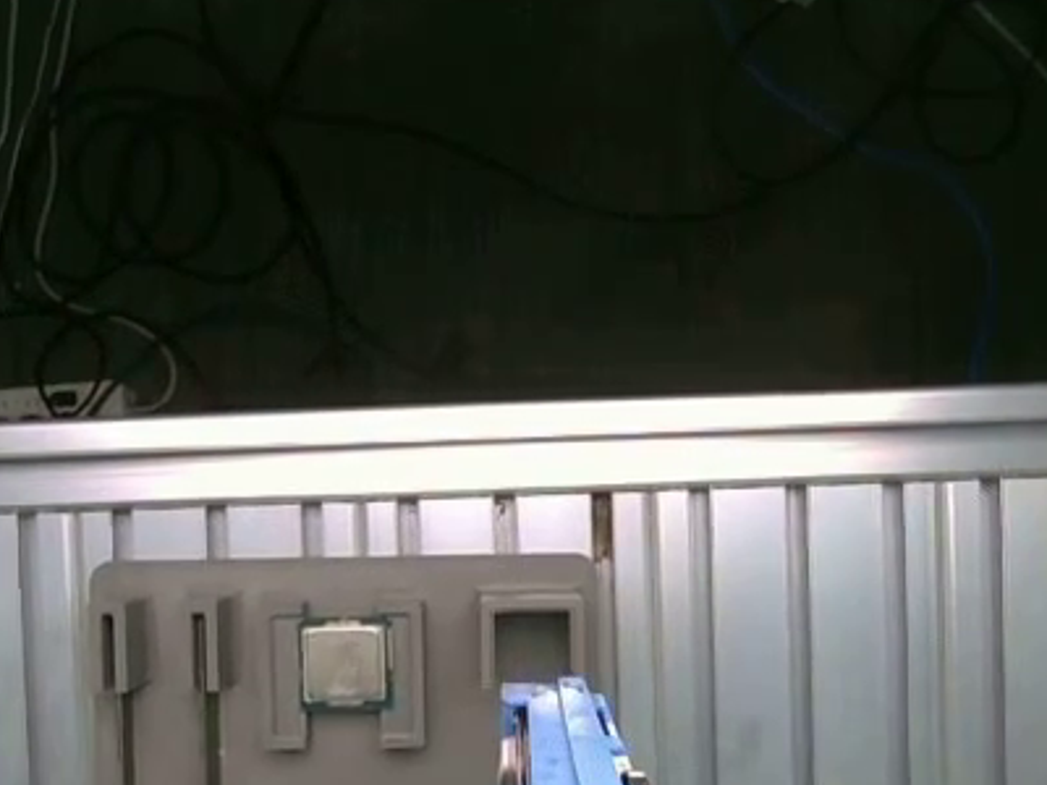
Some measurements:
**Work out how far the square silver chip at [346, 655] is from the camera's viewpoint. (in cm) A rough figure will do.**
41 cm.

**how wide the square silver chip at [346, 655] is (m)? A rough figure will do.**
0.03 m.

